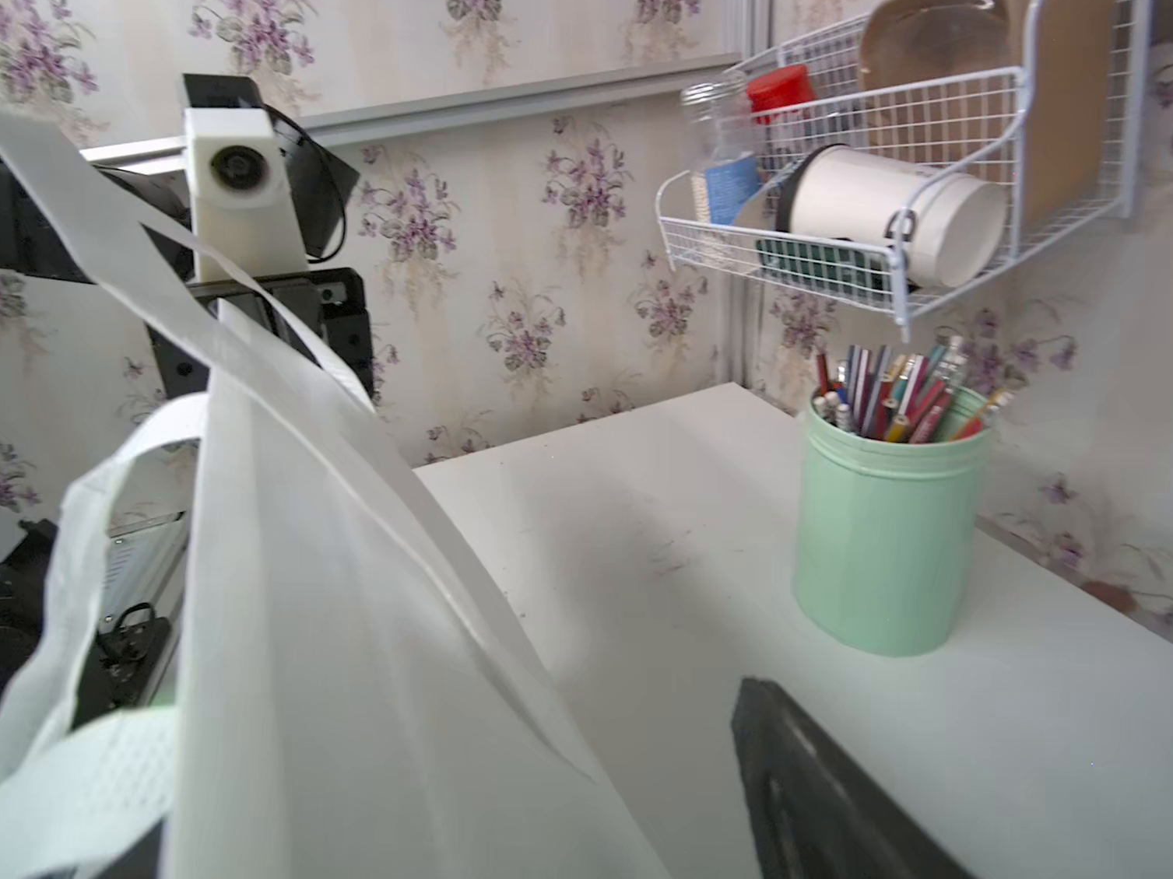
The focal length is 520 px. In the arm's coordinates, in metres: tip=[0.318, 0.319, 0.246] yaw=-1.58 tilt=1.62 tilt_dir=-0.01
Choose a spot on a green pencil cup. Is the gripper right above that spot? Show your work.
Green pencil cup: pixel (887, 536)
Where the gripper would land: below the picture
Offset right in the picture: about 0.204 m
Offset up in the picture: about 0.207 m
Picture right, in the arm's axes = (cos(yaw), sin(yaw)) = (cos(-1.58), sin(-1.58)) = (-0.009, -1.000)
Picture up, in the arm's axes = (-sin(yaw), cos(yaw)) = (1.000, -0.009)
Move = offset right * picture right + offset up * picture up = 0.204 * (-0.009, -1.000) + 0.207 * (1.000, -0.009) = (0.205, -0.206) m
New position = tip + move = (0.318, 0.319) + (0.205, -0.206) = (0.523, 0.113) m
Distance to move = sqrt(0.205^2 + (-0.206)^2) = 0.291 m
Lined up (within 0.02 m)? 0.291 >= 0.02, so no
